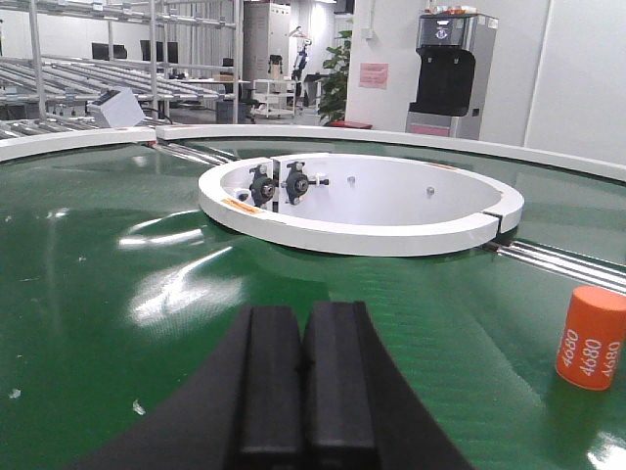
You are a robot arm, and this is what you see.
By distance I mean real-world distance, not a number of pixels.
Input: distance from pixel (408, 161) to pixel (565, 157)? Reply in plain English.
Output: Approximately 543 millimeters.
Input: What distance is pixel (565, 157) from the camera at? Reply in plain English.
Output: Looks like 1375 millimeters.
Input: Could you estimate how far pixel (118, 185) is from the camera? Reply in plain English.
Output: Roughly 922 millimeters from the viewpoint.
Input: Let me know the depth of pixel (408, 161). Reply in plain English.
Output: Roughly 1148 millimeters from the viewpoint.
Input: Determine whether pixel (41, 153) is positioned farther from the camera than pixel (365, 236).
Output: Yep
